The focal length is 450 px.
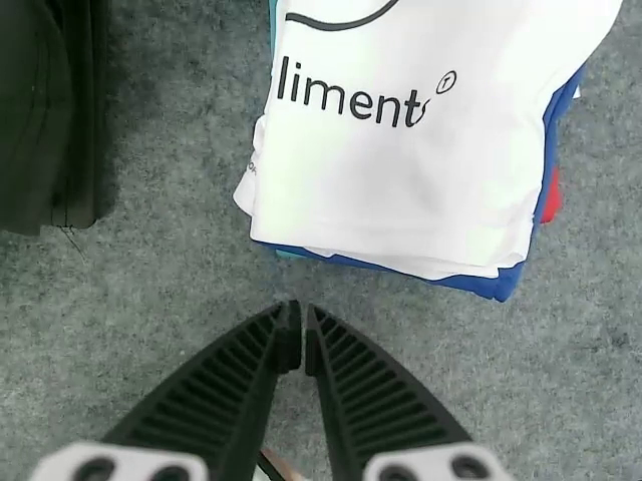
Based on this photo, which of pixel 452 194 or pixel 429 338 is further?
pixel 429 338

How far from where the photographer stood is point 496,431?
28.6cm

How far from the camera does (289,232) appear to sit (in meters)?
0.21

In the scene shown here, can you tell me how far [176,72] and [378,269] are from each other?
0.501 feet

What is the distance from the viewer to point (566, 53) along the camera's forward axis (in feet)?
0.64

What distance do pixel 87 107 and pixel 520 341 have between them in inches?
11.22

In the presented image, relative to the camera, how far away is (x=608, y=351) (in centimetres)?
29.6

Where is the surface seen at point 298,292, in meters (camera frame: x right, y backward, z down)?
(-0.011, -0.265, 0.032)

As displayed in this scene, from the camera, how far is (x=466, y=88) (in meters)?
0.20

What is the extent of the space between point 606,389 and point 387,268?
188 mm

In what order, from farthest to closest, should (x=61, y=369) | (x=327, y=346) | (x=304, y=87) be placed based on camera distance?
1. (x=61, y=369)
2. (x=304, y=87)
3. (x=327, y=346)

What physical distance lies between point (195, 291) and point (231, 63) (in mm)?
128

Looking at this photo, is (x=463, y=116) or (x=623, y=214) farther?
(x=623, y=214)

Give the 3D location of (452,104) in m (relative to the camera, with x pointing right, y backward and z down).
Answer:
(0.060, -0.203, -0.059)

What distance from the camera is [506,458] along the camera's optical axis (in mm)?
289

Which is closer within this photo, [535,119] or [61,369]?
[535,119]

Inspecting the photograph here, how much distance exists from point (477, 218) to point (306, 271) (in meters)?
0.10

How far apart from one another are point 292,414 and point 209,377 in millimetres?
185

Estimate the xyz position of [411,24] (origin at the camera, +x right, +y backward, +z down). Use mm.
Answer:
(42, -202, -94)

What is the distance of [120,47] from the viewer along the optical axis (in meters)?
0.24

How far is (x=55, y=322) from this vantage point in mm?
247

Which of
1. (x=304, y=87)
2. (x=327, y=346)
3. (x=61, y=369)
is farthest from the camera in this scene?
(x=61, y=369)

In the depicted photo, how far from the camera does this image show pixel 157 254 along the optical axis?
25.2cm
